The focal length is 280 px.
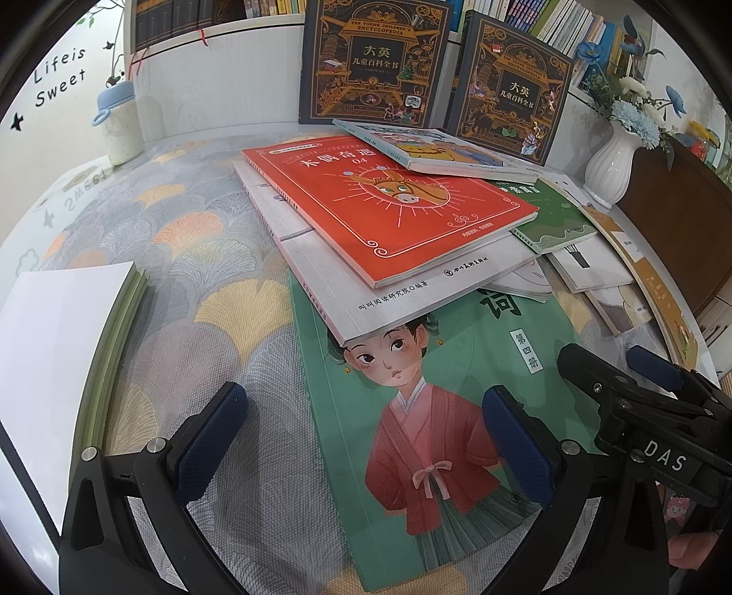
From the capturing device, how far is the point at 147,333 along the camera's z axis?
114 mm

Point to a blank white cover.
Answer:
(50, 356)

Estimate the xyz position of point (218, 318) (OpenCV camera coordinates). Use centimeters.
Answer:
(-7.2, 0.7, 12.6)

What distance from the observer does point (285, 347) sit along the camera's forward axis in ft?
0.399

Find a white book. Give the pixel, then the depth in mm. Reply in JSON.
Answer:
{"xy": [403, 292], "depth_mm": 124}

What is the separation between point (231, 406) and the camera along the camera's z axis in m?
0.091

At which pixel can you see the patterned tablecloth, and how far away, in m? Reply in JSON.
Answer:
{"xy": [183, 256], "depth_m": 0.149}

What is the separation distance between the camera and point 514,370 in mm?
124

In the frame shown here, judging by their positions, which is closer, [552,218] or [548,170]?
[552,218]

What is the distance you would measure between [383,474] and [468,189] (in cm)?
20.2

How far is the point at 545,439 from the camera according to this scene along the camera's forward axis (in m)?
0.067

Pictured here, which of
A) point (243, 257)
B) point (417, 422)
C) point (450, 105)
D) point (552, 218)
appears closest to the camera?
point (417, 422)

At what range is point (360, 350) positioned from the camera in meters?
0.123

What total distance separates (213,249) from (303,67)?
0.321m

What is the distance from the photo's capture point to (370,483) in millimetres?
88

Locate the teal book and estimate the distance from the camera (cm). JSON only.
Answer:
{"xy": [439, 439], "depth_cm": 10.1}

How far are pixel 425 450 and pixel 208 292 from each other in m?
0.131

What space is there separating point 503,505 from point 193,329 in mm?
161

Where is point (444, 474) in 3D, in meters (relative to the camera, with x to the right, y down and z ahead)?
(0.032, 0.065, 0.091)

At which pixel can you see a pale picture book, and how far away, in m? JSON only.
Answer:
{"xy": [439, 150], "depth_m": 0.250}

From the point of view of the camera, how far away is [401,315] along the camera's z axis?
0.115 meters

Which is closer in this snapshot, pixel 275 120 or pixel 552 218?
pixel 552 218
